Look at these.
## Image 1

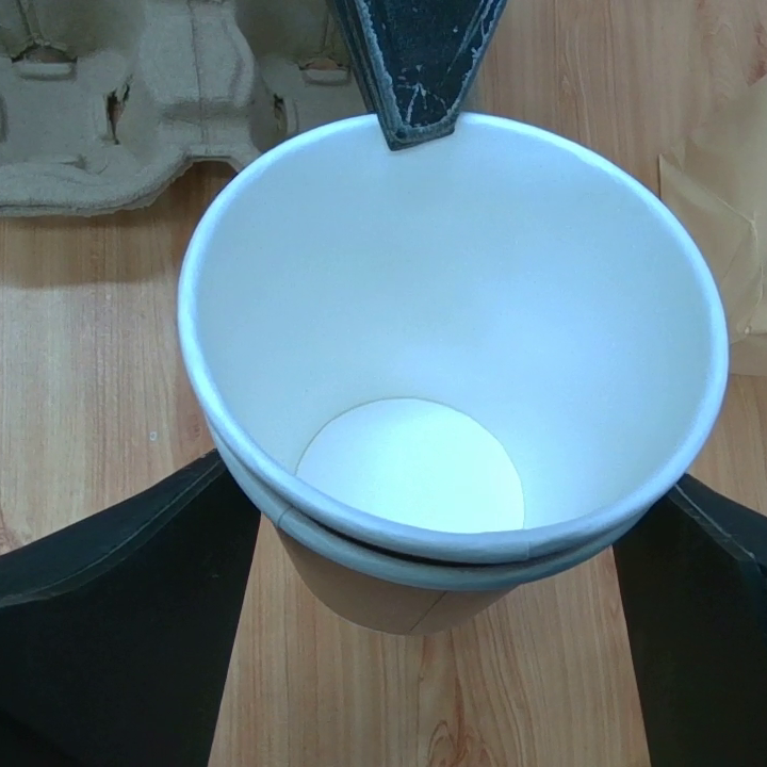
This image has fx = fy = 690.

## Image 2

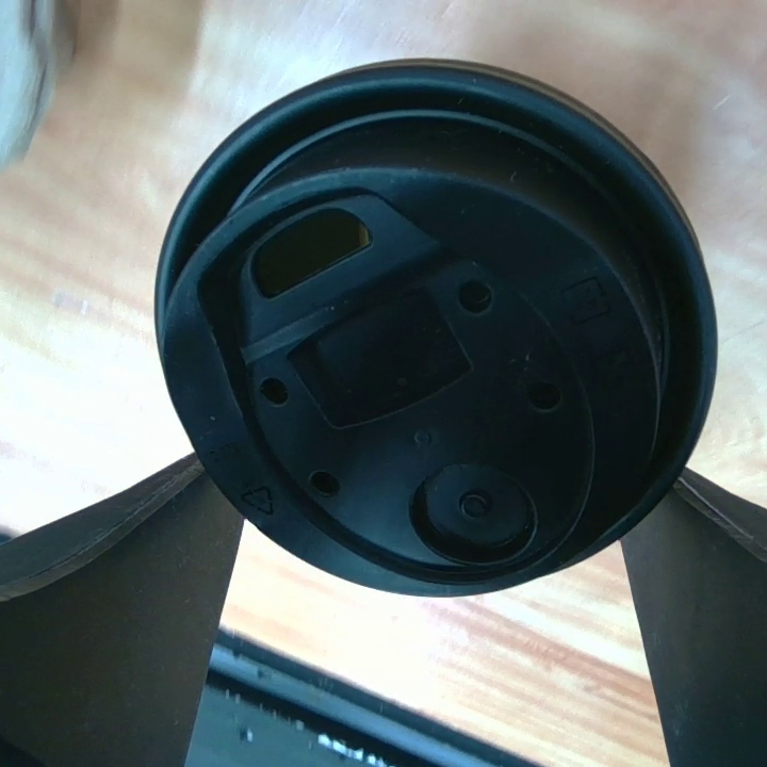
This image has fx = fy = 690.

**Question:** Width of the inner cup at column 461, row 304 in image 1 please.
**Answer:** 82 millimetres.

